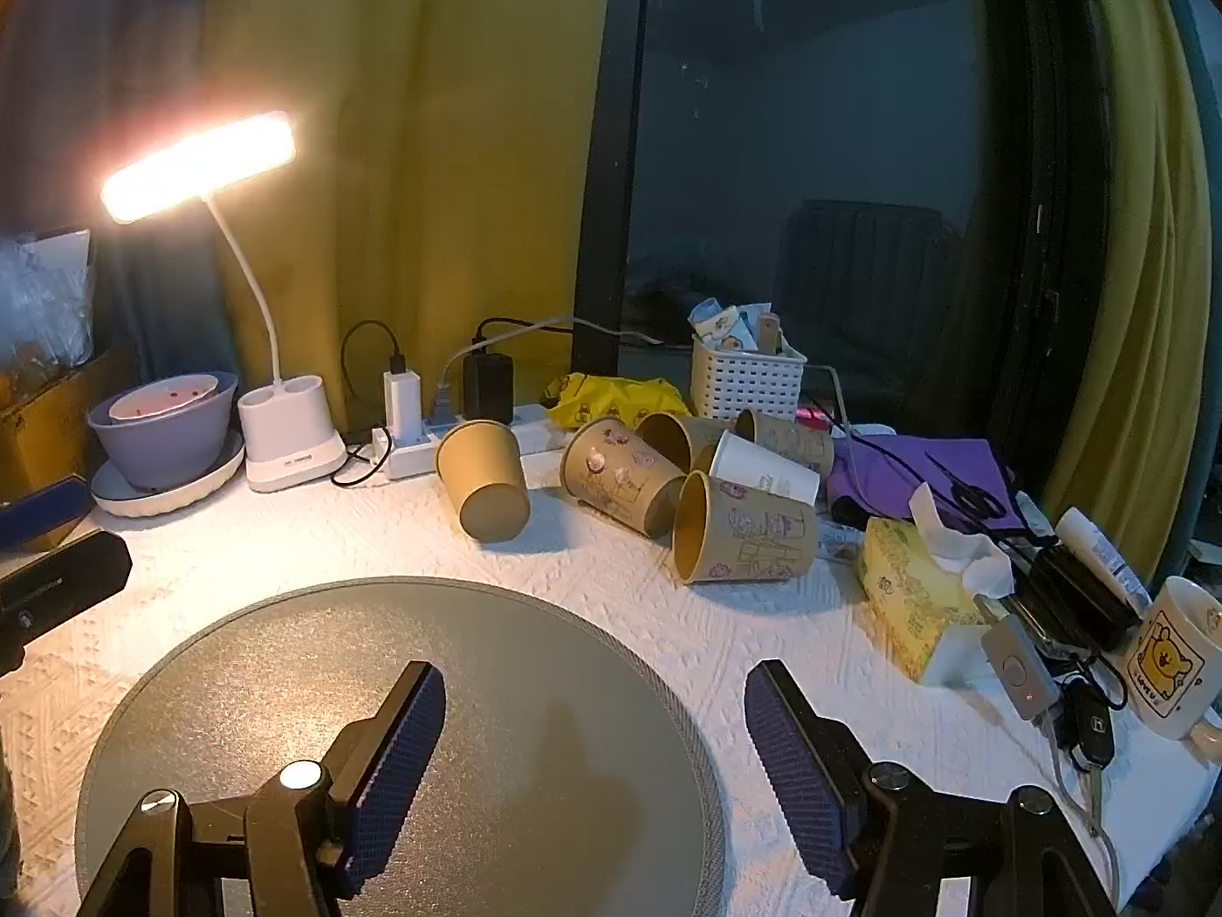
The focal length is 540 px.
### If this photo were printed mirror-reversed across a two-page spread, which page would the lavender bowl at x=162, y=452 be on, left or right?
right

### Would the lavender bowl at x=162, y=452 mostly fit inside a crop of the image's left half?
yes

